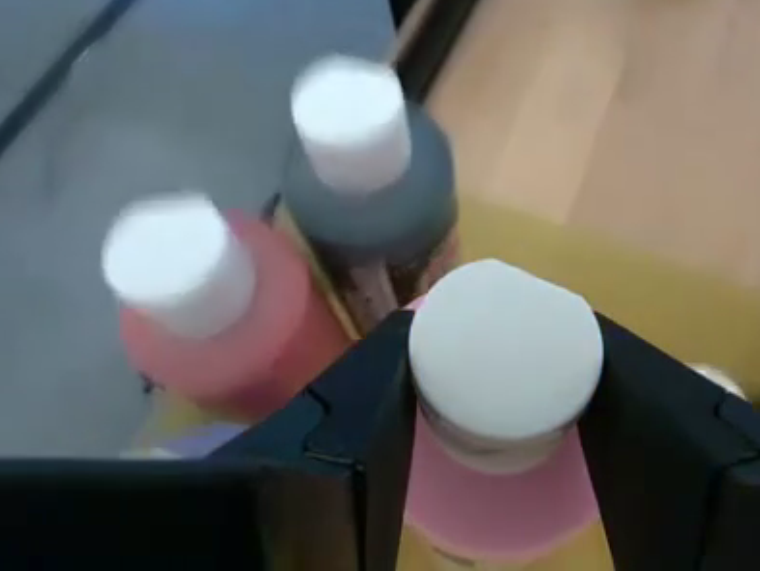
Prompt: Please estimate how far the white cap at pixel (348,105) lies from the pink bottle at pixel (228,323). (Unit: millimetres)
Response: 59 mm.

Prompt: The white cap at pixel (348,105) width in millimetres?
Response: 26 mm.

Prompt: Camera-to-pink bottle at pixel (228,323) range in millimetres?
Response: 147 mm.

